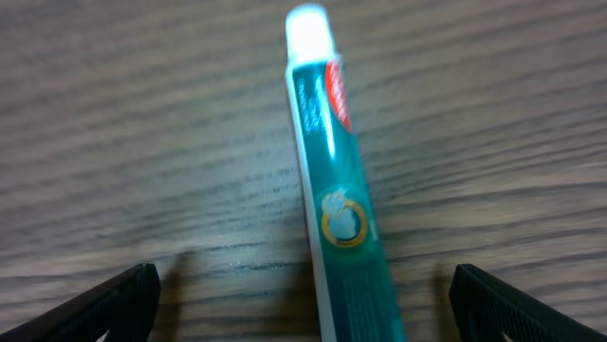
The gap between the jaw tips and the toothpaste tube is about 2.1 centimetres.
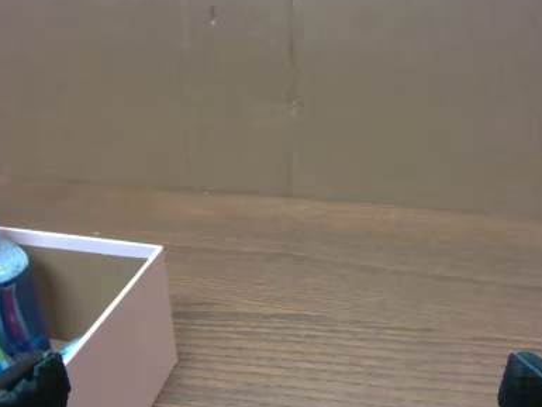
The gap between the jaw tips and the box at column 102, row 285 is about 27.7 centimetres.
